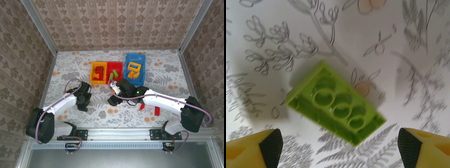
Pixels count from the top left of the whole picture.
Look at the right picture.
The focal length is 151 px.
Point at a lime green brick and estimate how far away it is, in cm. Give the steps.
Pixel: (335, 103)
Endpoints: (320, 125), (353, 88)
Apparent size = √((353 - 320)² + (125 - 88)²) = 50 px
True size ≈ 3.1 cm
Distance = focal length · true size / apparent size = 151 · 3.1 / 50 = 9.4 cm
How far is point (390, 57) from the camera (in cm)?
10.1
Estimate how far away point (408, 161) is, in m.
0.081
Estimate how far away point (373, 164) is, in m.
0.151
